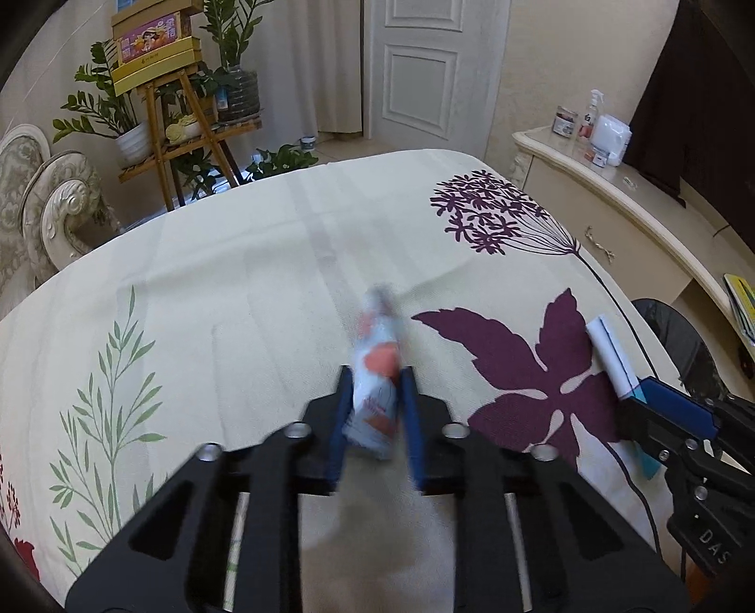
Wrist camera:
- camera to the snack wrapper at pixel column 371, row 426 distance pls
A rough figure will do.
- The camera is separated from the snack wrapper at pixel column 371, row 426 by 9 centimeters.
